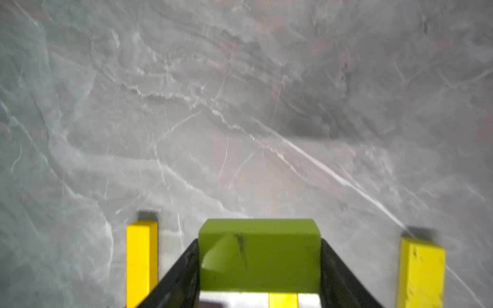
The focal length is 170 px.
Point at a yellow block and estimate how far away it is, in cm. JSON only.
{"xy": [141, 231], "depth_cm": 19.9}
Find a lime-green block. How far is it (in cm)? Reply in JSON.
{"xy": [257, 254], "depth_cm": 8.2}
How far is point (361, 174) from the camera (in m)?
0.182
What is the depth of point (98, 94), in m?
0.232
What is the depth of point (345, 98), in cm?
18.7
